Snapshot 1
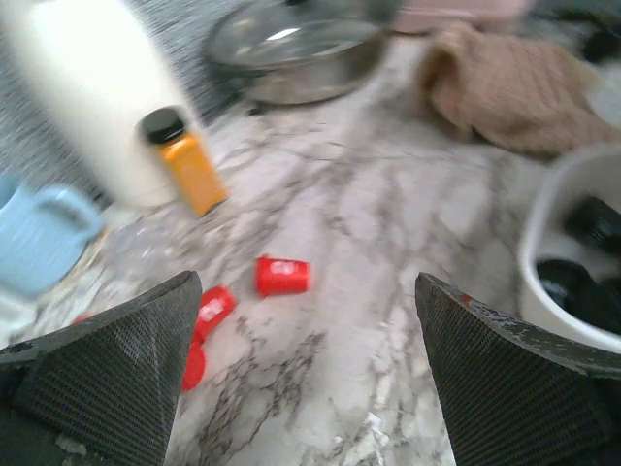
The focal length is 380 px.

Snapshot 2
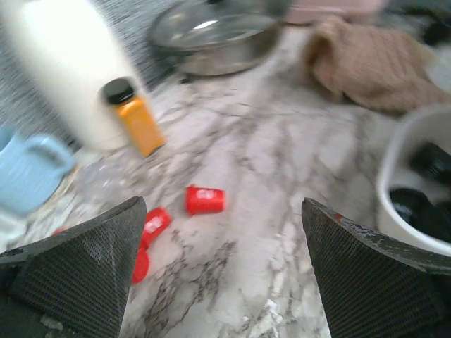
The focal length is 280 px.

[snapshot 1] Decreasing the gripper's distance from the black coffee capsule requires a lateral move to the right.
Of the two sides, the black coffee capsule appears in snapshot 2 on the right.
